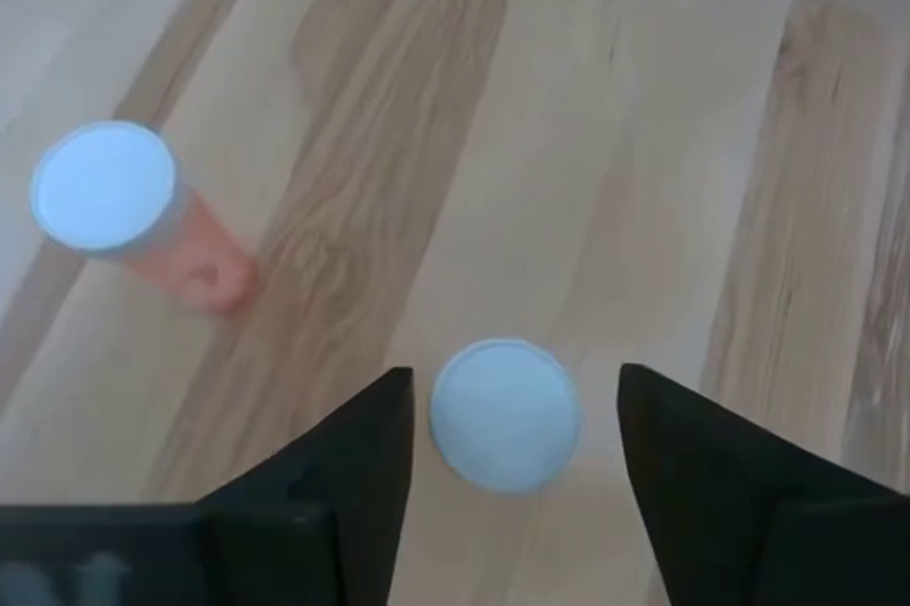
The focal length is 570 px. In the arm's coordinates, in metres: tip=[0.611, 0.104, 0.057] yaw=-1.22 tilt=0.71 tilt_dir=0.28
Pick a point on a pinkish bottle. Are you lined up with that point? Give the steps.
Pinkish bottle: at (119, 205)
Spot straight below the gripper: (499, 390)
Gap right in the image: about -0.071 m
Gap up in the image: about 0.030 m
Image right, in the arm's axes = (cos(yaw), sin(yaw)) = (cos(-1.22), sin(-1.22)) = (0.344, -0.939)
Image up, in the arm's axes = (-sin(yaw), cos(yaw)) = (0.939, 0.344)
Move = gap right * image right + gap up * image up = -0.071 * (0.344, -0.939) + 0.030 * (0.939, 0.344) = (0.004, 0.077) m
Goal = tip + move = (0.611, 0.104) + (0.004, 0.077) = (0.615, 0.181) m
Distance to move = sqrt(0.004^2 + 0.077^2) = 0.077 m
Lined up (within 0.02 m)? 0.077 >= 0.02, so no
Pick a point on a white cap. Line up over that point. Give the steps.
White cap: at (505, 413)
Spot straight below the gripper: (499, 390)
Gap right in the image: about -0.001 m
Gap up in the image: about -0.006 m
Image right, in the arm's axes = (cos(yaw), sin(yaw)) = (cos(-1.22), sin(-1.22)) = (0.344, -0.939)
Image up, in the arm's axes = (-sin(yaw), cos(yaw)) = (0.939, 0.344)
Move = gap right * image right + gap up * image up = -0.001 * (0.344, -0.939) + (-0.006) * (0.939, 0.344) = (-0.006, -0.001) m
Goal = tip + move = (0.611, 0.104) + (-0.006, -0.001) = (0.605, 0.103) m
Distance to move = sqrt((-0.006)^2 + (-0.001)^2) = 0.006 m
Already lined up (within 0.02 m)? 0.006 < 0.02, so yes
